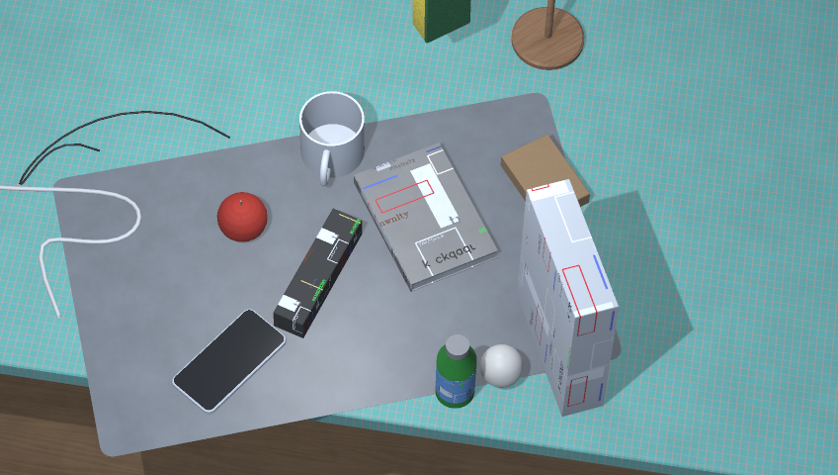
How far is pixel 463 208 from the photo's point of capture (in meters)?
3.66

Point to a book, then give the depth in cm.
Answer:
(425, 217), 365.2 cm

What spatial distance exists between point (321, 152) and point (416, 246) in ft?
0.60

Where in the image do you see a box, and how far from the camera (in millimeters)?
[317,273], 3584 millimeters

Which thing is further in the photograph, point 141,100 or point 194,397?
point 141,100

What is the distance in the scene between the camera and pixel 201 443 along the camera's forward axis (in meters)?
4.18

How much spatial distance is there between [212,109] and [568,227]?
0.64m

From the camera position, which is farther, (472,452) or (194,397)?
(472,452)

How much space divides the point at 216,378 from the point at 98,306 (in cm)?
19.7

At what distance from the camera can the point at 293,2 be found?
3.85 metres

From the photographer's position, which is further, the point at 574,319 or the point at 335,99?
the point at 335,99

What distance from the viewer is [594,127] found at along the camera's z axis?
375.3 cm

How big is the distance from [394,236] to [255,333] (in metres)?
0.23

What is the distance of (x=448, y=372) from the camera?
135.92 inches

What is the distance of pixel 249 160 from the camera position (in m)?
3.72

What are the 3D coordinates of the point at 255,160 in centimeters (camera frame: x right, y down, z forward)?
(-22.5, -10.5, 371.7)

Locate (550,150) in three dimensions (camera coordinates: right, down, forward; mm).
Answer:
(180, -118, 3703)

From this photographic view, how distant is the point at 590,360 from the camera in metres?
3.41

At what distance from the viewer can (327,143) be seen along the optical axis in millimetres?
3636
